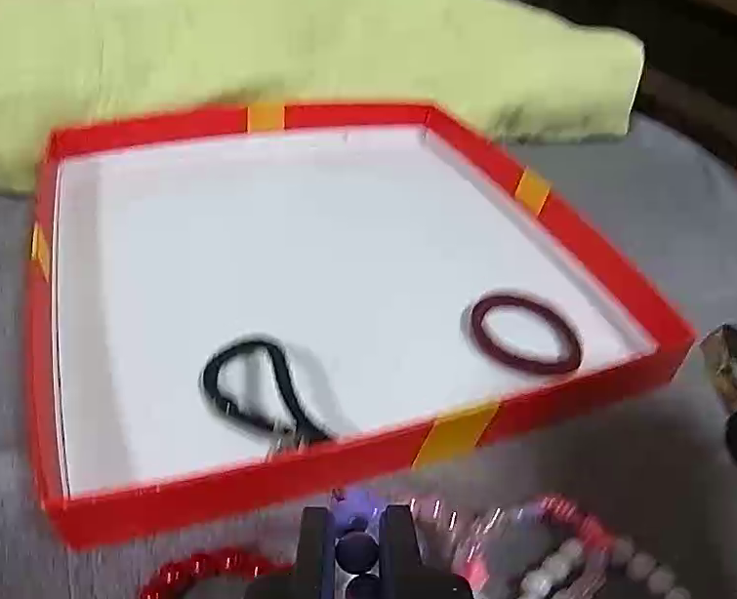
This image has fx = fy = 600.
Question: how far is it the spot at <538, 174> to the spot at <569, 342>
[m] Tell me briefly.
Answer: ~0.218 metres

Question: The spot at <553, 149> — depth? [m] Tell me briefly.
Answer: Depth: 0.491 metres.

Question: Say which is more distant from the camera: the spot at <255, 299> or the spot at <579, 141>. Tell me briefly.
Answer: The spot at <579, 141>, I'd say.

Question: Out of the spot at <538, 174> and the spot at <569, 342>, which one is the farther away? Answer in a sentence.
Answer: That would be the spot at <538, 174>.

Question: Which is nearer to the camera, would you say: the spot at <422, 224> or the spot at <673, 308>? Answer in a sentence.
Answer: The spot at <673, 308> is nearer the lens.

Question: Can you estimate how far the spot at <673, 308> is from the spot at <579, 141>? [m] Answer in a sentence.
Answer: They're about 0.318 metres apart.

